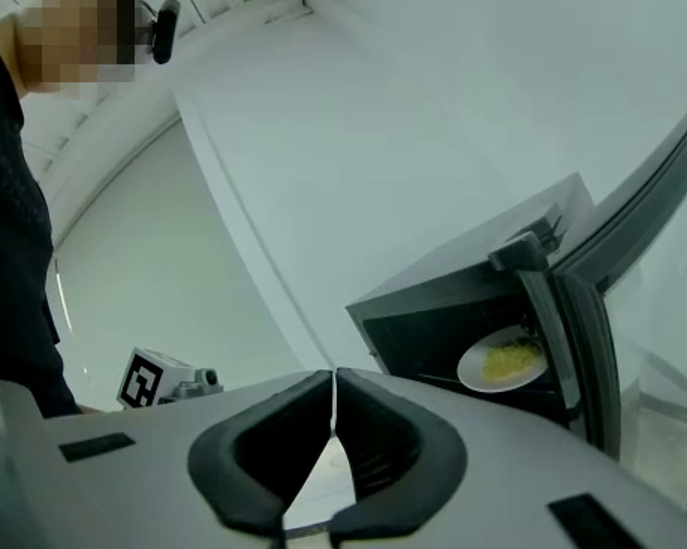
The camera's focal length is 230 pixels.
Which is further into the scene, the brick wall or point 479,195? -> I don't see a brick wall.
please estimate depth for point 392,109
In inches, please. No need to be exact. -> ~33 inches
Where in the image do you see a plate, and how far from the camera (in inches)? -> 473,368, 12 inches
